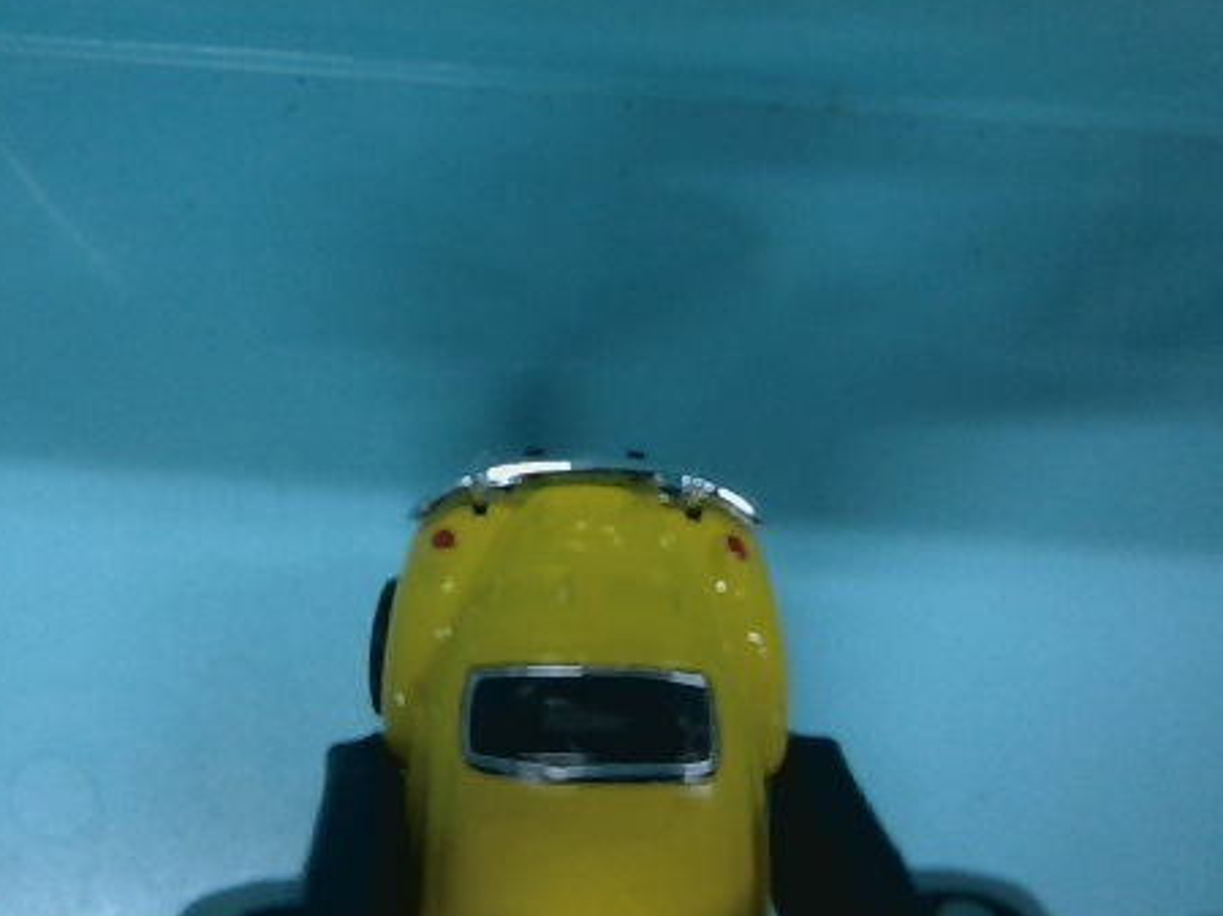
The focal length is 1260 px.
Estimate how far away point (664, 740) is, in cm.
13.2
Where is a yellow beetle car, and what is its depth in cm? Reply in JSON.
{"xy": [577, 653], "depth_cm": 13.6}
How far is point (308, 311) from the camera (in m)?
0.18
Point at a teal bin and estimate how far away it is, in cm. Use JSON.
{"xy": [137, 178], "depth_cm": 18.2}
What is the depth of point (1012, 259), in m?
0.18
